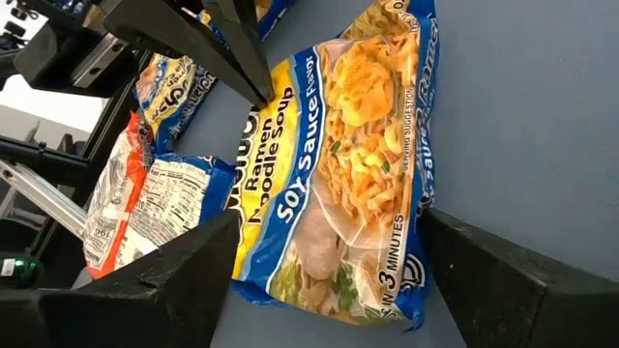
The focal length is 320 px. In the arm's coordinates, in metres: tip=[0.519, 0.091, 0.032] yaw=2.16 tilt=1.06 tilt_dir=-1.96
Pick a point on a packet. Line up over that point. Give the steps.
Packet: at (332, 194)
Spot straight below the gripper: (344, 227)
Gap right in the image ≈ -0.003 m
Gap up in the image ≈ 0.013 m
Image right, in the arm's axes = (cos(yaw), sin(yaw)) = (cos(2.16), sin(2.16)) = (-0.556, 0.831)
Image up, in the arm's axes = (-sin(yaw), cos(yaw)) = (-0.831, -0.556)
Move = gap right × image right + gap up × image up = -0.003 × (-0.556, 0.831) + 0.013 × (-0.831, -0.556) = (-0.009, -0.010) m
New position = tip + move = (0.519, 0.091) + (-0.009, -0.010) = (0.510, 0.081) m
Distance to move = √((-0.009)² + (-0.010)²) = 0.013 m
Already lined up (within 0.02 m)? 0.013 < 0.02, so yes
